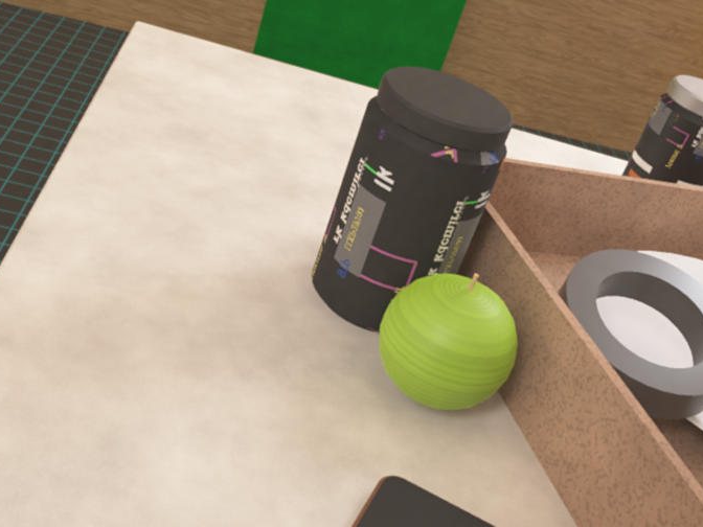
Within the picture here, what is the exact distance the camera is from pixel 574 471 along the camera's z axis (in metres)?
0.493

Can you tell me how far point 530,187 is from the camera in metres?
0.692

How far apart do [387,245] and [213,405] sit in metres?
0.135

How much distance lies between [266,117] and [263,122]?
12 millimetres

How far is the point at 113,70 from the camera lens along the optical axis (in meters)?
0.786

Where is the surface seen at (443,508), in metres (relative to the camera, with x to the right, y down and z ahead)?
(0.044, 0.118, 0.458)

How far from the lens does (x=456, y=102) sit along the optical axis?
21.04 inches

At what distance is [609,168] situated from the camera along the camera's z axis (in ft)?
3.094

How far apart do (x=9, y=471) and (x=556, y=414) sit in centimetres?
27.5

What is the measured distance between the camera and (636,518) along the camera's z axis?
0.447 meters

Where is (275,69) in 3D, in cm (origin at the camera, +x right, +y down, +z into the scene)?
(-7.1, -18.2, 89.6)

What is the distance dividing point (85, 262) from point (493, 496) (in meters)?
0.264

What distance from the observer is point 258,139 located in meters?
0.759

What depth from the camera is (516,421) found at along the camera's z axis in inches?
21.52

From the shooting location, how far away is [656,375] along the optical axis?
536mm

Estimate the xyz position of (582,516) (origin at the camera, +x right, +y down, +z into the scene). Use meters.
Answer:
(0.118, 0.129, 0.485)
